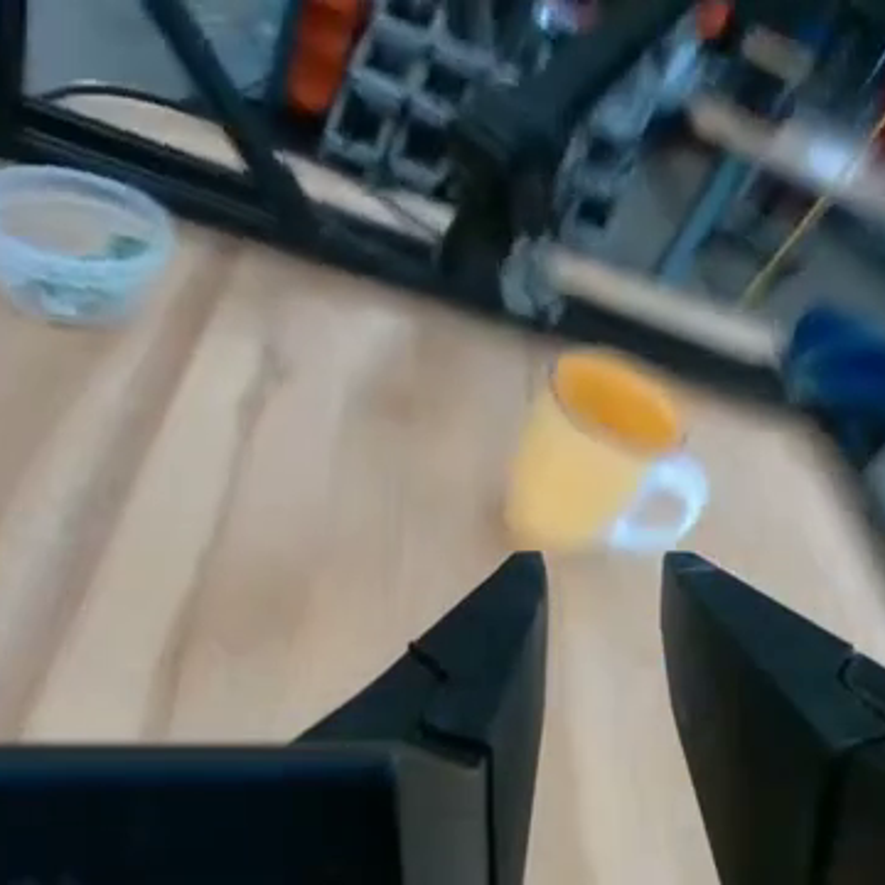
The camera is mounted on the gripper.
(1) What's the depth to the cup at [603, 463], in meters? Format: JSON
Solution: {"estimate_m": 0.429}
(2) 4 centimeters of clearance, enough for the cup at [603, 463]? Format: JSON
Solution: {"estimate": false}
